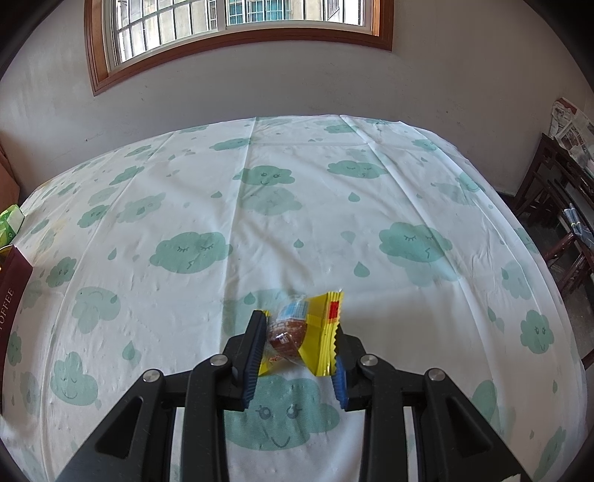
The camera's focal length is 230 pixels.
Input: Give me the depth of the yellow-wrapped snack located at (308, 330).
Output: The yellow-wrapped snack located at (308, 330) sits about 9.4 cm away.
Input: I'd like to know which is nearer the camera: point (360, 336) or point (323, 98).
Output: That would be point (360, 336).
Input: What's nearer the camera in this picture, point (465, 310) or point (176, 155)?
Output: The nearer one is point (465, 310).
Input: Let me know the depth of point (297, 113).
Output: 91.8 cm, roughly.
